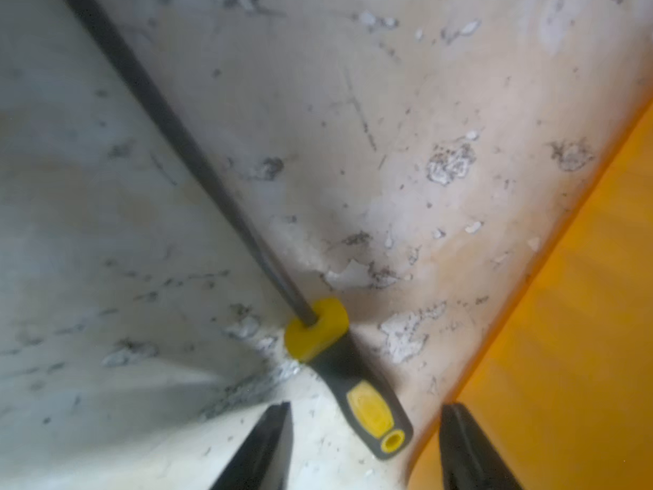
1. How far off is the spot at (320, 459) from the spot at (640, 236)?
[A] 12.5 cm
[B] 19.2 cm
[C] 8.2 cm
[A] 12.5 cm
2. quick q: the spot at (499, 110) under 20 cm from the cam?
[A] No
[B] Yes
[B] Yes
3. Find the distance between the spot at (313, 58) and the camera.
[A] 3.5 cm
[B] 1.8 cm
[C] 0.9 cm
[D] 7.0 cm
[D] 7.0 cm
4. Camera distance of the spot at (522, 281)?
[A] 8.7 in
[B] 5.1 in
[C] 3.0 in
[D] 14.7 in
[B] 5.1 in
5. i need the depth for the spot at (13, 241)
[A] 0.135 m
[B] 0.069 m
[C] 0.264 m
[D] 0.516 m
[B] 0.069 m
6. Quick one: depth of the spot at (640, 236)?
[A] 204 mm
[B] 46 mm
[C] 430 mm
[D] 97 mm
[D] 97 mm
